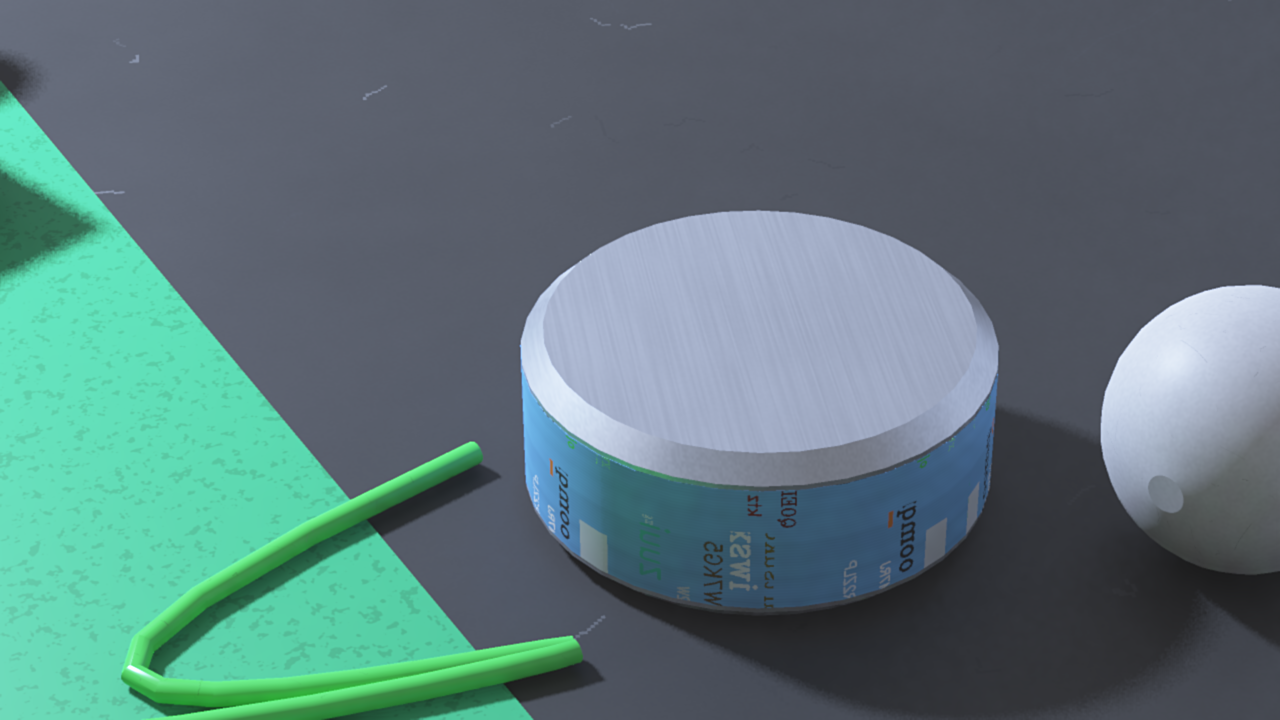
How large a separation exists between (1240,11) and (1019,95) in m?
0.069

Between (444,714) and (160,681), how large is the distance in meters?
0.048

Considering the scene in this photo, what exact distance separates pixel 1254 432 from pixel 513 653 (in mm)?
129

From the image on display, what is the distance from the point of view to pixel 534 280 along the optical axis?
598 millimetres

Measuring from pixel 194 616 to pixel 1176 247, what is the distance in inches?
8.77

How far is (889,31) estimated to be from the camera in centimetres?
68.4

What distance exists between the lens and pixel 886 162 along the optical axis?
63.5cm

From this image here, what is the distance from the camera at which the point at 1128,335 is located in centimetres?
57.9

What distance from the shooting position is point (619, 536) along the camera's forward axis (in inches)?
19.85

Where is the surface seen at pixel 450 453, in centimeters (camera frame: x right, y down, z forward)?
(-3.5, 1.7, 54.1)

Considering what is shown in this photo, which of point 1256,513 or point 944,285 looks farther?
point 944,285

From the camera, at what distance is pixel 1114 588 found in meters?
0.514

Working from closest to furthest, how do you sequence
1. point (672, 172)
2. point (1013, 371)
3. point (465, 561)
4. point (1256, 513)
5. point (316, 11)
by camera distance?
point (1256, 513) < point (465, 561) < point (1013, 371) < point (672, 172) < point (316, 11)

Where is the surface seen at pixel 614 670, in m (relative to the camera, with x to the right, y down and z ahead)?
(-0.004, 0.053, 0.497)

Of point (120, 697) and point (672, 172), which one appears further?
point (672, 172)

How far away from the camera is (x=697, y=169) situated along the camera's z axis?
633mm

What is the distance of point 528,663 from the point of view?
49.2 centimetres

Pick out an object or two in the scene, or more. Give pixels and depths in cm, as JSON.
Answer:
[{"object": "can", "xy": [758, 411], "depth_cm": 49.9}]
